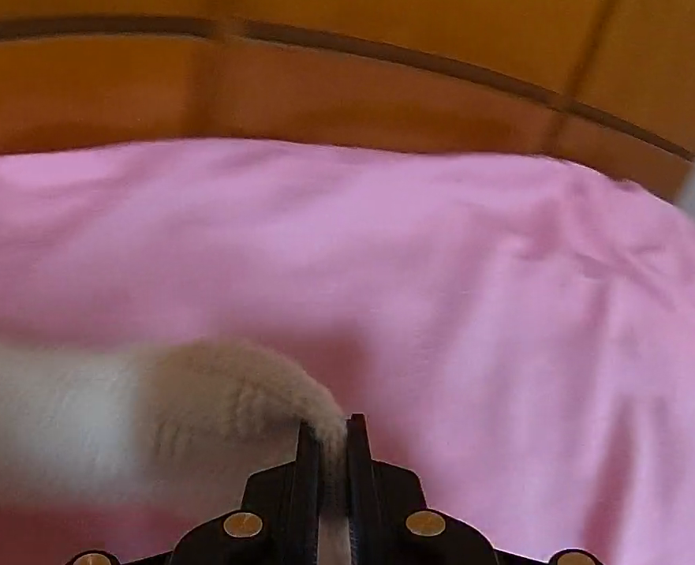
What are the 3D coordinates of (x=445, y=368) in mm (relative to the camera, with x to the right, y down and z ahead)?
(59, 51, 288)

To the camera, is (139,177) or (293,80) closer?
(139,177)

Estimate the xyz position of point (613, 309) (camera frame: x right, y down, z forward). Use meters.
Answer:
(0.236, 0.020, 0.385)

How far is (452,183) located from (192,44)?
259mm

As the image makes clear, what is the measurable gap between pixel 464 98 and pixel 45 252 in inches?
16.78

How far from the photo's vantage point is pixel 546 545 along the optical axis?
0.217m

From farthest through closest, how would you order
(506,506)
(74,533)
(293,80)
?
(293,80)
(506,506)
(74,533)

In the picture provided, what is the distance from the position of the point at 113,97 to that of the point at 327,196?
0.211 m

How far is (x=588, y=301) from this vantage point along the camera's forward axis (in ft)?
1.258

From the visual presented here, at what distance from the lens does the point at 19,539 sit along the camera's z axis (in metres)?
0.137

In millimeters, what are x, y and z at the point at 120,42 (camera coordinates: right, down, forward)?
(-186, -204, 339)

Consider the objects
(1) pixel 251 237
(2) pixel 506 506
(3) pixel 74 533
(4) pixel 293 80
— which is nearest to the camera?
(3) pixel 74 533

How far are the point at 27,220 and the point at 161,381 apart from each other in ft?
0.683

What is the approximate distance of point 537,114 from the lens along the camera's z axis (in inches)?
20.90

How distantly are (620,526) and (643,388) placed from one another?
133 mm

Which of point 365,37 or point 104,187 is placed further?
point 365,37

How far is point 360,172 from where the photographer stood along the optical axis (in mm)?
393

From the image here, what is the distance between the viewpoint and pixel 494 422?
27.0cm

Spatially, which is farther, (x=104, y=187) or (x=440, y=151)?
(x=440, y=151)

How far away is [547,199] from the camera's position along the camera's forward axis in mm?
465

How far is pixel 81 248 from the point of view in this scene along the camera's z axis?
25.9 centimetres

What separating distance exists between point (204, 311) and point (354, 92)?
28.9 cm

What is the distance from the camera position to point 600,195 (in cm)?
50.9
